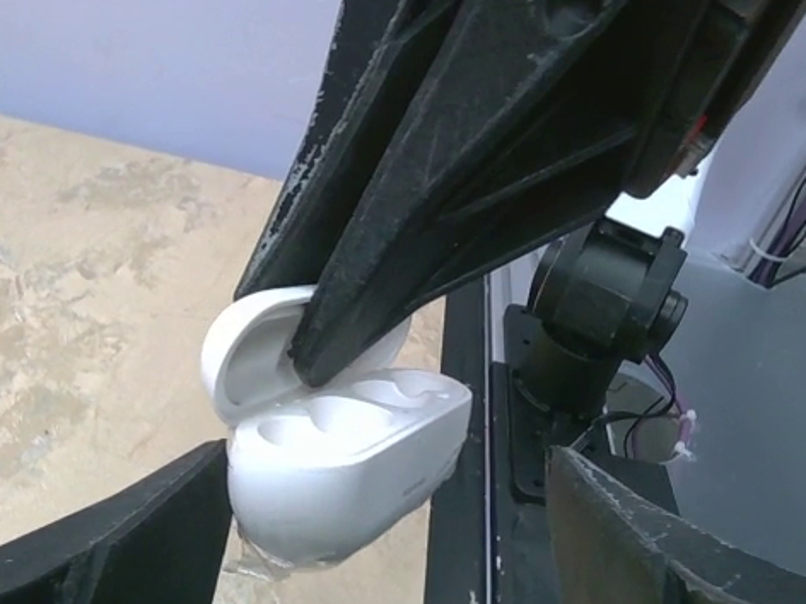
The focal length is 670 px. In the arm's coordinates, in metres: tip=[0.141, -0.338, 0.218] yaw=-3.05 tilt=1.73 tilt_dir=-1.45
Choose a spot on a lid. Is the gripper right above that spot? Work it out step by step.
Lid: pixel (248, 371)
Where the gripper would land: (387, 464)
Error right in the image ≈ -0.029 m
Error up in the image ≈ -0.011 m, after correcting for the viewing angle (in raw pixels, the point is above the landing spot)
Image right, in the arm's axes = (cos(yaw), sin(yaw)) = (cos(-3.05), sin(-3.05)) = (-0.996, -0.091)
Image up, in the arm's axes = (-sin(yaw), cos(yaw)) = (0.091, -0.996)
Move = error right × image right + error up × image up = -0.029 × (-0.996, -0.091) + (-0.011) × (0.091, -0.996) = (0.028, 0.014) m
Goal = tip + move = (0.141, -0.338) + (0.028, 0.014) = (0.169, -0.324) m
Length of the move = √(0.028² + 0.014²) = 0.031 m
Lined up (within 0.02 m)? 0.031 ≥ 0.02, so no
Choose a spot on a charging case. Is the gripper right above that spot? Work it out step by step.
Charging case: pixel (332, 461)
Where the gripper would land: (387, 464)
Error right in the image ≈ -0.013 m
Error up in the image ≈ -0.028 m
Image right, in the arm's axes = (cos(yaw), sin(yaw)) = (cos(-3.05), sin(-3.05)) = (-0.996, -0.091)
Image up, in the arm's axes = (-sin(yaw), cos(yaw)) = (0.091, -0.996)
Move = error right × image right + error up × image up = -0.013 × (-0.996, -0.091) + (-0.028) × (0.091, -0.996) = (0.010, 0.029) m
Goal = tip + move = (0.141, -0.338) + (0.010, 0.029) = (0.151, -0.309) m
Length of the move = √(0.010² + 0.029²) = 0.031 m
Lined up (within 0.02 m)? 0.031 ≥ 0.02, so no
